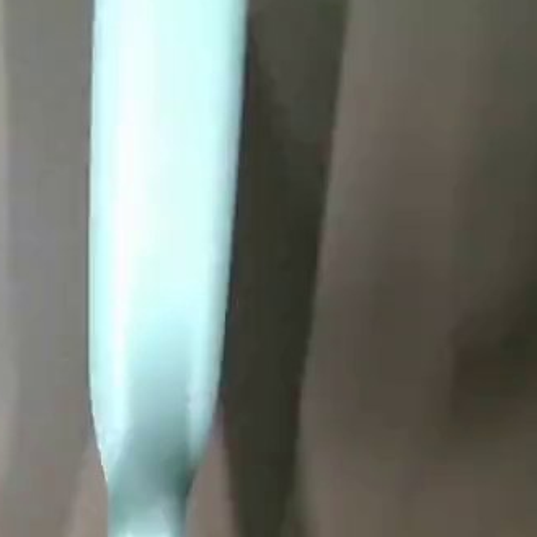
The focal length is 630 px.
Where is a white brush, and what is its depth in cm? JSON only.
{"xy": [170, 25], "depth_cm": 14.6}
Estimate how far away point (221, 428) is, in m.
0.24
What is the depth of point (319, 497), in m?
0.25
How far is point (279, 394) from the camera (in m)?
0.24
